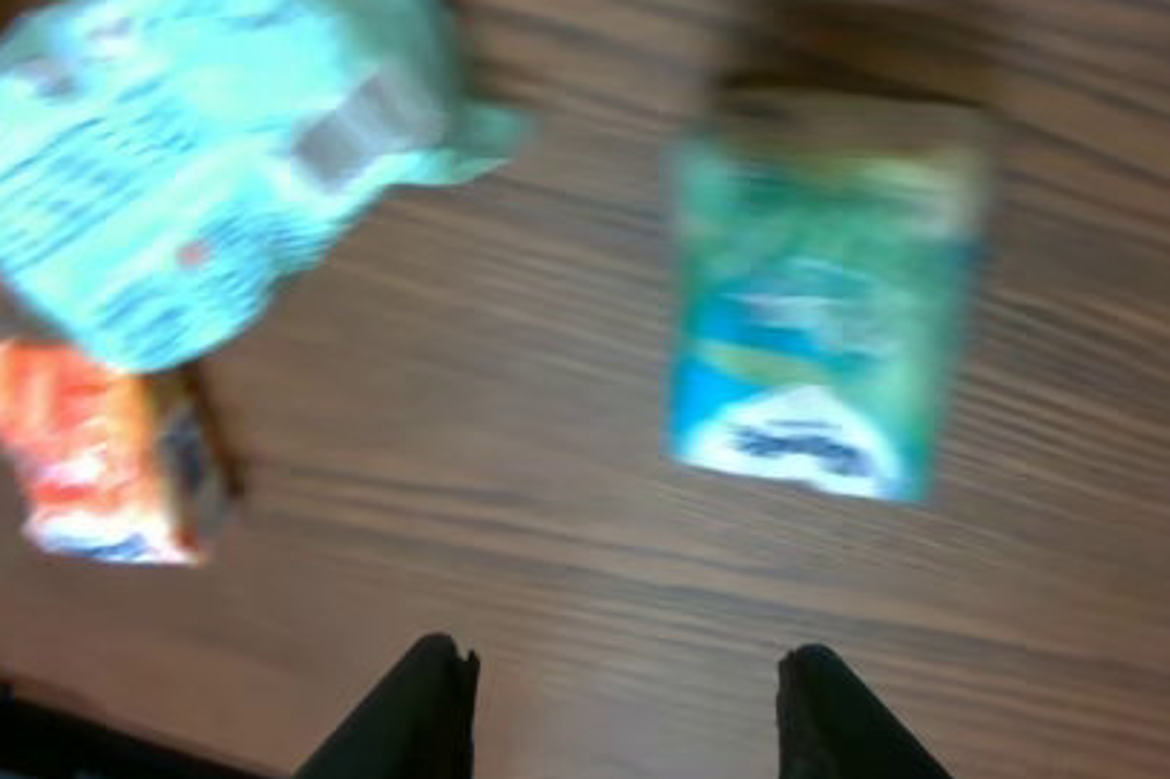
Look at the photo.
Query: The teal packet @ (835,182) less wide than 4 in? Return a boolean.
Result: true
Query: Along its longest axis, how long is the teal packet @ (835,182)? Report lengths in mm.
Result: about 71 mm
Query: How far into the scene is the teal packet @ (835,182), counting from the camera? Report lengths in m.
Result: about 0.148 m
